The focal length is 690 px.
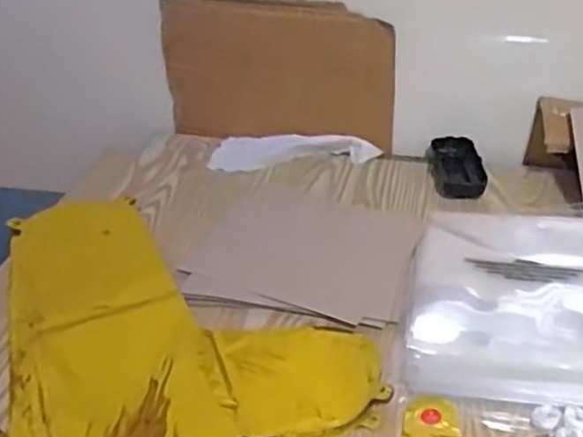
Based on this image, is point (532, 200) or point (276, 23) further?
point (276, 23)

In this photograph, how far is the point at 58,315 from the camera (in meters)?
0.649

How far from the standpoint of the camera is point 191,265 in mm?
682

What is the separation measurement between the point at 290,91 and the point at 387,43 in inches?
5.73

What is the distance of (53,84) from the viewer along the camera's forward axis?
1133mm

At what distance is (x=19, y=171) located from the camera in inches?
44.25

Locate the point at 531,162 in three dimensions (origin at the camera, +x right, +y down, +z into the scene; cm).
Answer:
(30.0, -7.0, 82.9)

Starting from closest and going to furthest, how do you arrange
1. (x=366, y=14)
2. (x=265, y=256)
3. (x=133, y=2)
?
(x=265, y=256), (x=366, y=14), (x=133, y=2)

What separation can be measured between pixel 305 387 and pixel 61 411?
186mm

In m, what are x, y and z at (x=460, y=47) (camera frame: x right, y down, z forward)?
(0.197, -0.198, 0.781)

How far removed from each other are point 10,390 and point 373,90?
1.630 feet

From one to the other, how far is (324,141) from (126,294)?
316 millimetres

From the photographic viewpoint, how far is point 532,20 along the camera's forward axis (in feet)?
2.485

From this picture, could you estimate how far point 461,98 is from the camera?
81.5cm

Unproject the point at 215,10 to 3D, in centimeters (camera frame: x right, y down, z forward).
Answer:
(-8.7, -24.9, 84.1)

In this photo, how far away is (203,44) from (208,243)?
0.292 metres

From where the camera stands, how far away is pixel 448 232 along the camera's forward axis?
0.701 metres

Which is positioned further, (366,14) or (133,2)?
(133,2)

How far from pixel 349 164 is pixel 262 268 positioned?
0.220 metres

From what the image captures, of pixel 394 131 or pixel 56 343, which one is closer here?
pixel 56 343

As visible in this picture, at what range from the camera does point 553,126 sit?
0.752m

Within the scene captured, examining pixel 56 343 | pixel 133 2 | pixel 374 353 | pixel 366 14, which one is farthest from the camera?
pixel 133 2

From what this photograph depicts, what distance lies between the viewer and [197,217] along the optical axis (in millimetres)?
759
